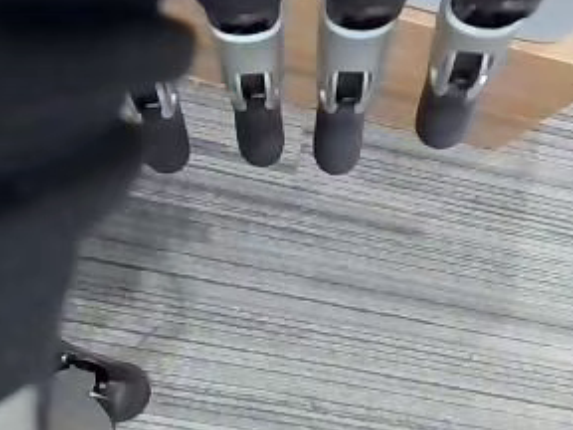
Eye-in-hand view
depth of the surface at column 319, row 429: 62.1 cm
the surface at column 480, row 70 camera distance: 16.1 cm
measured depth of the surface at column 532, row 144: 76.3 cm
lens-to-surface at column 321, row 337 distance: 64.5 cm
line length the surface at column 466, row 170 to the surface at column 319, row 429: 33.6 cm
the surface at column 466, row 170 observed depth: 73.4 cm
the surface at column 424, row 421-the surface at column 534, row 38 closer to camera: the surface at column 534, row 38
